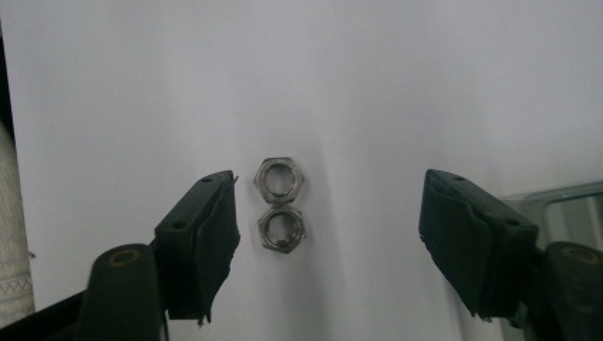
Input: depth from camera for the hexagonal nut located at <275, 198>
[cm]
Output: That's 14.1 cm.
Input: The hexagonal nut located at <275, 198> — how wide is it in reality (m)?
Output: It measures about 0.022 m.
